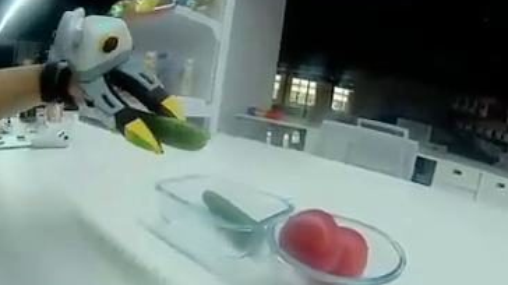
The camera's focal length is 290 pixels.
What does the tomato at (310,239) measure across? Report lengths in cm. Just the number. 5.9
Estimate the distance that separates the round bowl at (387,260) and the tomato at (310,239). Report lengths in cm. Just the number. 11.9
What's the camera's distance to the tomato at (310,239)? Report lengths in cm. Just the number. 27.1
